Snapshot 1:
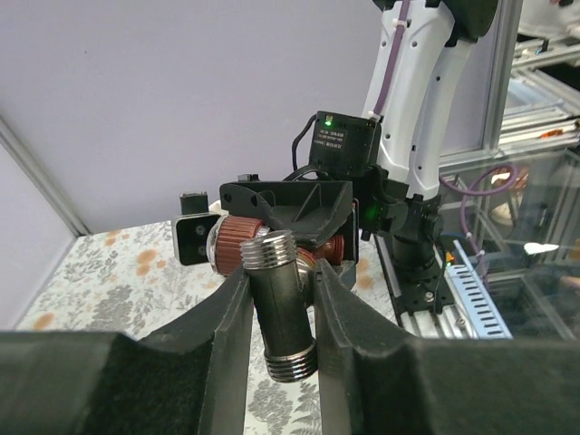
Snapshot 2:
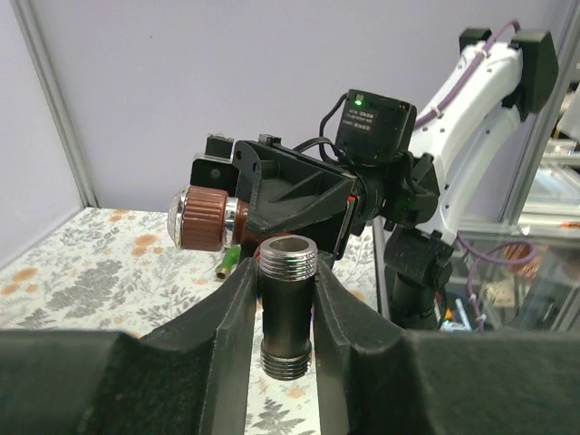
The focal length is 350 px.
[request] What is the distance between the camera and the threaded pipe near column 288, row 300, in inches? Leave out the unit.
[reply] 4.6
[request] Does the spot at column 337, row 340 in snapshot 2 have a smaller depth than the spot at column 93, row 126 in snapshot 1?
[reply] Yes
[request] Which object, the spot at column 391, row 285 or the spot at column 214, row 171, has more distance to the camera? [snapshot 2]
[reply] spot at column 391, row 285
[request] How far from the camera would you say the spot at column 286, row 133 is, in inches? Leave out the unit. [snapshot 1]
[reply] 30.4
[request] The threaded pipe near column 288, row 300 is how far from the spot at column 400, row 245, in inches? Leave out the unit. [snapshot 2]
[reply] 15.8
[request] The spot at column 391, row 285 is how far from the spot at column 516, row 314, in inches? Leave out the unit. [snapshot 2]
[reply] 7.8
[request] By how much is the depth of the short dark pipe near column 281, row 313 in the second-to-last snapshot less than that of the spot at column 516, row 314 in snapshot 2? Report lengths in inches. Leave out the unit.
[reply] 17.1
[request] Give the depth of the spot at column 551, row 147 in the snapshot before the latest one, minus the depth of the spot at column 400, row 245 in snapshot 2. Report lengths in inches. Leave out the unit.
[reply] 9.9
